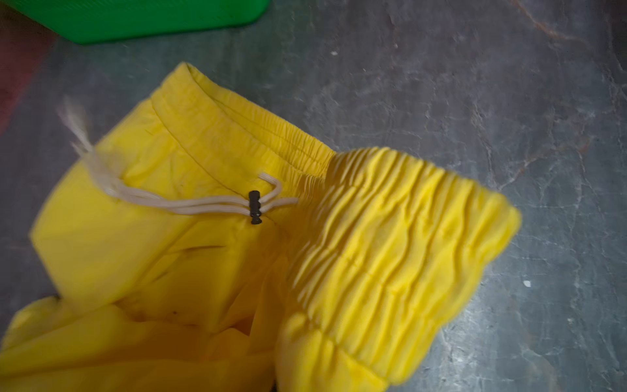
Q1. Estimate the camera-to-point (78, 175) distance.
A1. Looks like 19.0 centimetres.

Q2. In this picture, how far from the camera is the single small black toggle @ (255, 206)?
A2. Approximately 17.1 centimetres.

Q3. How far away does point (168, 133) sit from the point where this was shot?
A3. Point (168, 133) sits about 20.6 centimetres away.

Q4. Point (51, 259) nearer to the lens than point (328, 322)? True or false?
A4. False.

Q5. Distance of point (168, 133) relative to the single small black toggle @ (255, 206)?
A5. It comes to 11.4 centimetres.

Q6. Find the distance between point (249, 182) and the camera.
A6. Approximately 18.7 centimetres.

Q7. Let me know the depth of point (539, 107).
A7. I'd estimate 19.4 centimetres.

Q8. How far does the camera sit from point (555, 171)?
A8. 18.0 centimetres.

